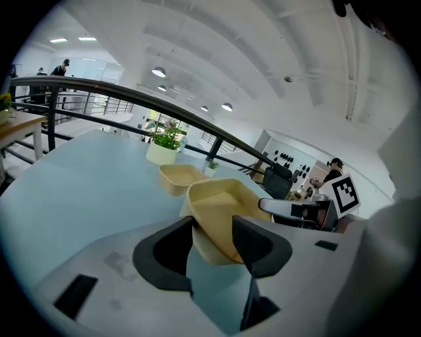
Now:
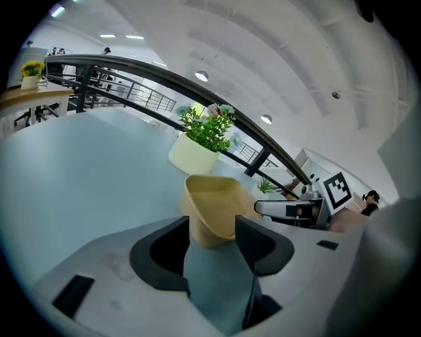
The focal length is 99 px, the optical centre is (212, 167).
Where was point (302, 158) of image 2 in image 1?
[264, 138]
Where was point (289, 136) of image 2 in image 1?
[250, 120]
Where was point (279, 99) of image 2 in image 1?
[238, 87]
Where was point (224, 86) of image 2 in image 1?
[183, 79]
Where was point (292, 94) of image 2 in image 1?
[249, 81]
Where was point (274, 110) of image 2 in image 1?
[234, 98]
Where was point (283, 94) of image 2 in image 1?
[241, 82]
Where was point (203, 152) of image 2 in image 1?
[167, 151]
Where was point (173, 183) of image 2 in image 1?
[154, 171]
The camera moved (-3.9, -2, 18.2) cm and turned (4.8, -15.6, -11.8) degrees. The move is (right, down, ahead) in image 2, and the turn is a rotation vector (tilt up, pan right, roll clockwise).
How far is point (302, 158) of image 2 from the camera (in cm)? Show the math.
Same point in image 1: (264, 138)
Lens distortion: too large to triangulate
Depth by eye ≈ 355.9 cm
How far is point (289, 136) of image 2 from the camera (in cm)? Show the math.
Same point in image 1: (250, 120)
Lens distortion: too large to triangulate
Depth by eye ≈ 355.4 cm
